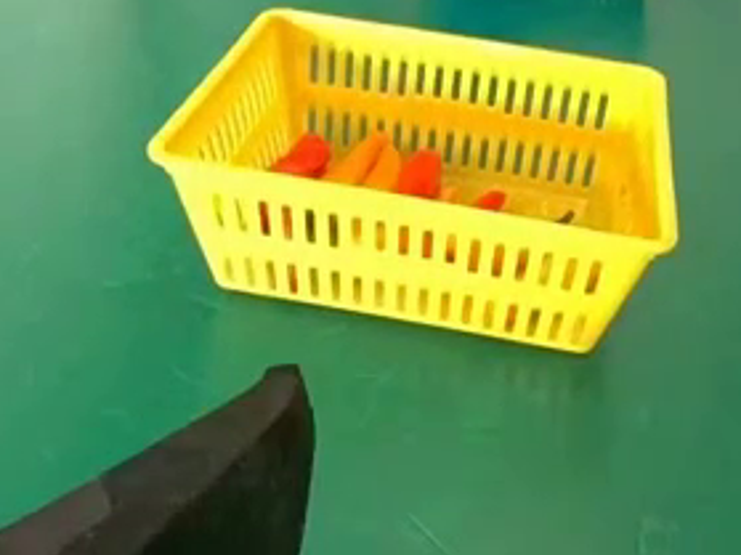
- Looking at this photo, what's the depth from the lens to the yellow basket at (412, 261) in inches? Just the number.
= 10.3
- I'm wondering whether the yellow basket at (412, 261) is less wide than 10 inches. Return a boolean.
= true
